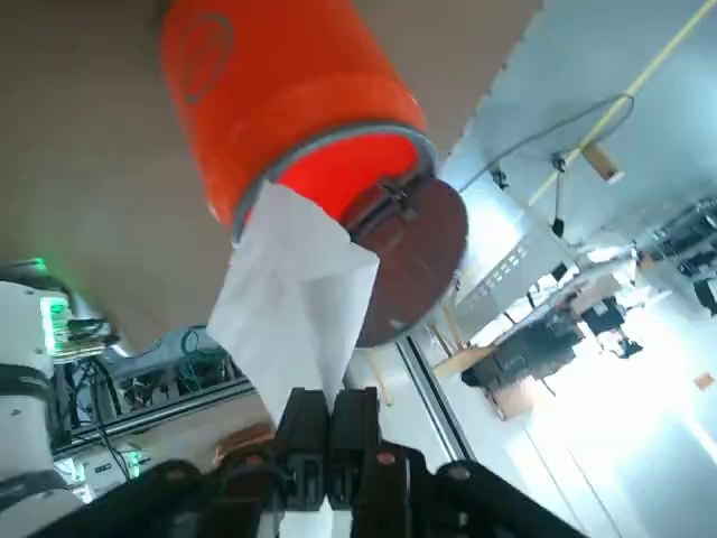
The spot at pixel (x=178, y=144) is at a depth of 46.2 centimetres.
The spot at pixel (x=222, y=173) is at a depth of 28.2 centimetres.
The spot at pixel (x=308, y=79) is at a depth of 26.2 centimetres.
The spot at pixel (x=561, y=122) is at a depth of 225.5 centimetres.
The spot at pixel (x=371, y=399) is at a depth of 13.7 centimetres.
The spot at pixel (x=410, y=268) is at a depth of 32.2 centimetres.
